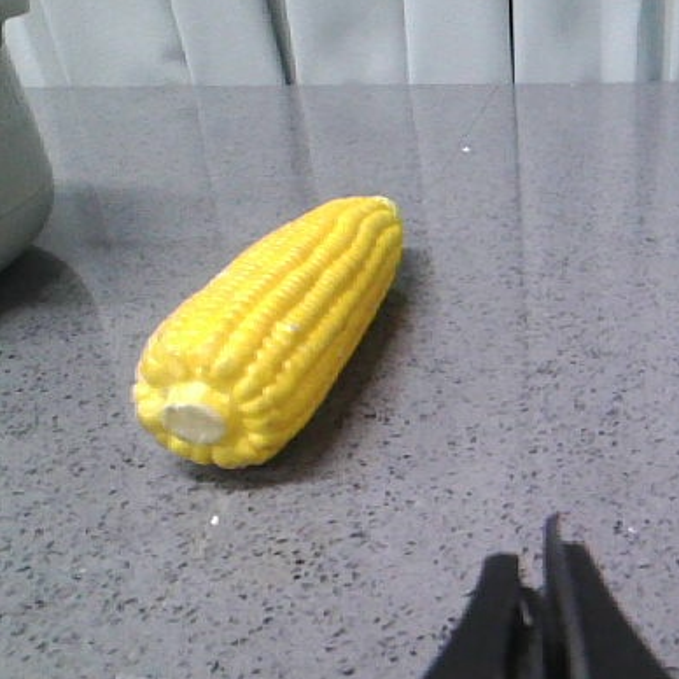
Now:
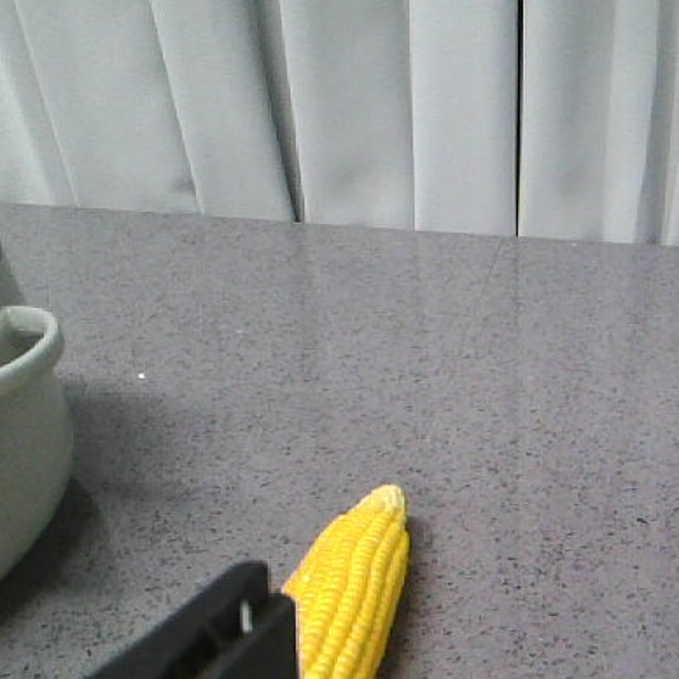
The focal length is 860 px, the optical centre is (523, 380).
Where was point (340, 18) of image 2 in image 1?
out of view
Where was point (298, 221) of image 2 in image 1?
[290, 84]
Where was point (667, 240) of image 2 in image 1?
[668, 78]
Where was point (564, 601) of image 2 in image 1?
[570, 290]
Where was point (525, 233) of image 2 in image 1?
[522, 81]
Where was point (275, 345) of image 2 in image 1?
[266, 155]
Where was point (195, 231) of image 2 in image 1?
[185, 94]
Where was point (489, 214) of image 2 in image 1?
[483, 60]
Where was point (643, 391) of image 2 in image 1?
[647, 164]
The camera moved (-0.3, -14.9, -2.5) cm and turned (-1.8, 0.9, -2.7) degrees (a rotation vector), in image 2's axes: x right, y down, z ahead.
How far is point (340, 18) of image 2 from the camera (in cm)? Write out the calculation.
In image 1: out of view, so can't triangulate
Depth ≈ 67.2 cm
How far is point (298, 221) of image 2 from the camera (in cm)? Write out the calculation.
In image 1: (290, 84)
Lens distortion: small
Corrected for the turn = (290, 84) rotated by (1.8, -0.9, 2.7) degrees = (288, 41)
Parallax in y = 41 - 221 = -180 px
Pixels from centre = 41 - 380 = -339 px
Depth = (focal length × move down - pixels from centre × move ahead) / parallax = (860 × (-14.9) - (-339) × (-2.5)) / (-180) = (-12814 - 847.5) / (-180) = -13661.5 / (-180) = 75.9 cm
